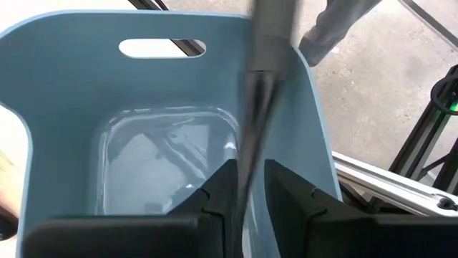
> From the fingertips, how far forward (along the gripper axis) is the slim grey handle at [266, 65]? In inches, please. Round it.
2 inches.
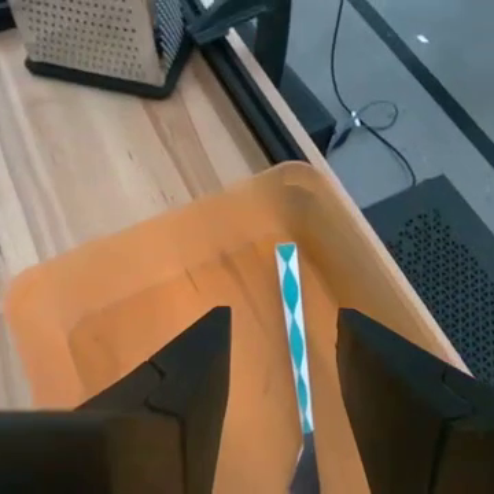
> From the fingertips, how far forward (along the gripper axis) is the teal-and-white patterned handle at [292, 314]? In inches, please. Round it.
6 inches.
